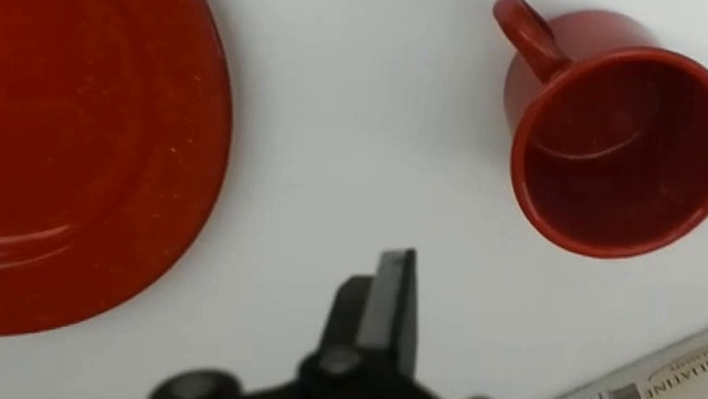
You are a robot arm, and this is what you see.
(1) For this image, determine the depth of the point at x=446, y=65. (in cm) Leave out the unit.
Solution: 37.9
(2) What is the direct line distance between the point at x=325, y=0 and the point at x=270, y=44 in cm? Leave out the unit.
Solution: 3.3
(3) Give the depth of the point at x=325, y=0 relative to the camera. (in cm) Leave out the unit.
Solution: 36.9
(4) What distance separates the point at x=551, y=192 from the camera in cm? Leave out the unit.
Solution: 35.6
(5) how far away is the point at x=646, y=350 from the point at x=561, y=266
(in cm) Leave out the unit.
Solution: 7.9
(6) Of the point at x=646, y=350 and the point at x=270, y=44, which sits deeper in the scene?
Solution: point at x=646, y=350
